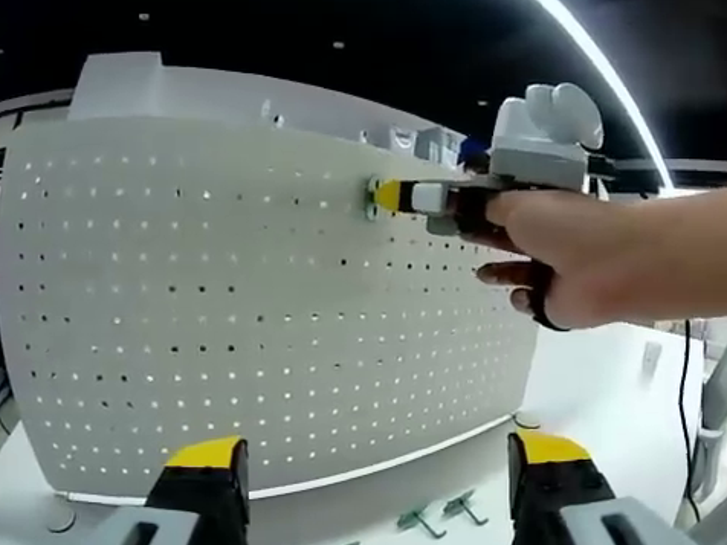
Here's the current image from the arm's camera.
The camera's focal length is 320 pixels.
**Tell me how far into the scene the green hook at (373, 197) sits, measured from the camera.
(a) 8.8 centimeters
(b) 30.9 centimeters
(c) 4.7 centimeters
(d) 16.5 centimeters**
(b) 30.9 centimeters

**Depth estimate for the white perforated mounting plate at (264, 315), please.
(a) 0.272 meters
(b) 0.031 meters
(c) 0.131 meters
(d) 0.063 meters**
(a) 0.272 meters

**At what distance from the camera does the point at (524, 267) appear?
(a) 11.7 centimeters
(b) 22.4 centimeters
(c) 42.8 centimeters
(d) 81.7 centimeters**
(b) 22.4 centimeters

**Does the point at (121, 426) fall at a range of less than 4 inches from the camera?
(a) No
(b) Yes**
(a) No

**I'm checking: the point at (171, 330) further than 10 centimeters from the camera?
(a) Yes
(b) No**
(a) Yes

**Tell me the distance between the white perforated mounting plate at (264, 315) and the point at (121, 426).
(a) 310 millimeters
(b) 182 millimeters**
(b) 182 millimeters

